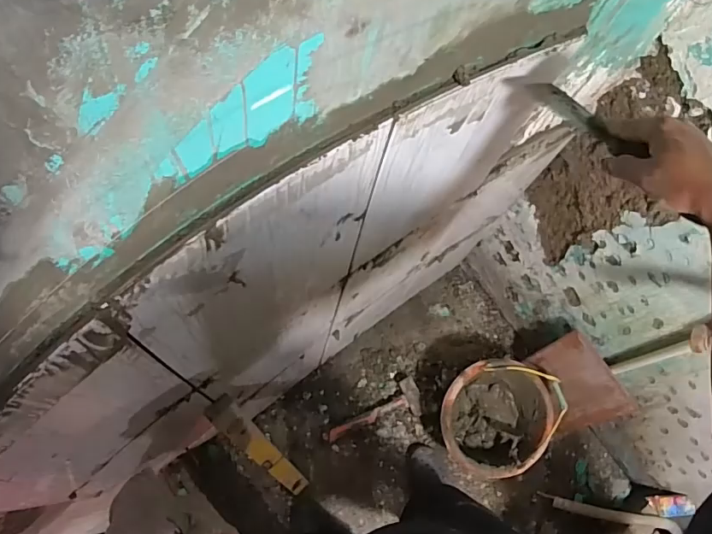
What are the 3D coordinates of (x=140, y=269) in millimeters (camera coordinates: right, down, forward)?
(-144, -3, 332)

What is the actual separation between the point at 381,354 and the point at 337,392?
160mm

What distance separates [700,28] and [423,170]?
0.45 metres

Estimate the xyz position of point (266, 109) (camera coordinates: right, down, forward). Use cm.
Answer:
(-5.6, -9.4, 30.3)

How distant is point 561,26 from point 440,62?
0.16 m

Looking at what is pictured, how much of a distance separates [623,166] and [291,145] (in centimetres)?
25.7

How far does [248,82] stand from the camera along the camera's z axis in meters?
0.27

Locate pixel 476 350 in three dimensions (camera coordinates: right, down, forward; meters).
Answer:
(0.341, 0.234, 1.448)

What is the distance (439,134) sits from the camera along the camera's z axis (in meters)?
0.49

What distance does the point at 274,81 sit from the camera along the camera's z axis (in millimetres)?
284

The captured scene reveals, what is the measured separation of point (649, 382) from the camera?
106.6 centimetres

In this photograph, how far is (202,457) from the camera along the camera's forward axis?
1214 millimetres

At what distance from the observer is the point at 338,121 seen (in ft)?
1.22

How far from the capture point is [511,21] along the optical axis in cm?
38.8

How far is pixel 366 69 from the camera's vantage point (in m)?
0.33

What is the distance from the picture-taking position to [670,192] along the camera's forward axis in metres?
0.33

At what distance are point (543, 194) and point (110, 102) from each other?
3.277 feet
